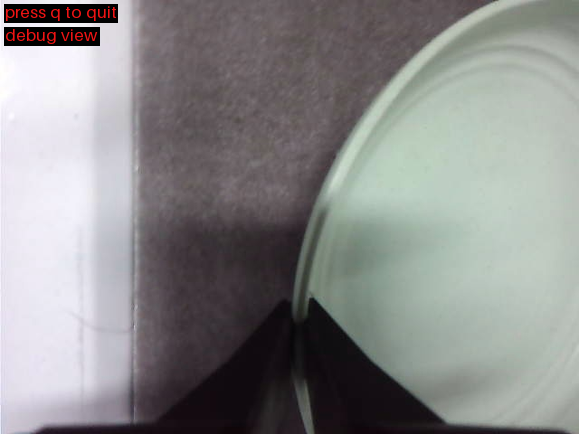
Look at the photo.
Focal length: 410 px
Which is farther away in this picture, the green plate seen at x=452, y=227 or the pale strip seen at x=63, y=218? the green plate
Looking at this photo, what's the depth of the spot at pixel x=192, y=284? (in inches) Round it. 6 inches
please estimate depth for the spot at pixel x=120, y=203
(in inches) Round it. 6 inches
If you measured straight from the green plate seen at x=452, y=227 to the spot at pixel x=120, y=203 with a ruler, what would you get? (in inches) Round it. 5 inches
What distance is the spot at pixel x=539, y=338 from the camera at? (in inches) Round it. 8 inches
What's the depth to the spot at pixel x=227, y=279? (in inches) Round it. 6 inches
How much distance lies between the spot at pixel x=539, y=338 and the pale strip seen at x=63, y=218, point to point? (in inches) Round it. 8 inches
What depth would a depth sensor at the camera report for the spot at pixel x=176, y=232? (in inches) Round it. 6 inches
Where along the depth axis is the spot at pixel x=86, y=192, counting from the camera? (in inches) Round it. 6 inches
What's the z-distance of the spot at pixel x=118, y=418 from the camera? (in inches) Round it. 6 inches
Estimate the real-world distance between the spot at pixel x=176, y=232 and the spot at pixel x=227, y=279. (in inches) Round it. 1 inch
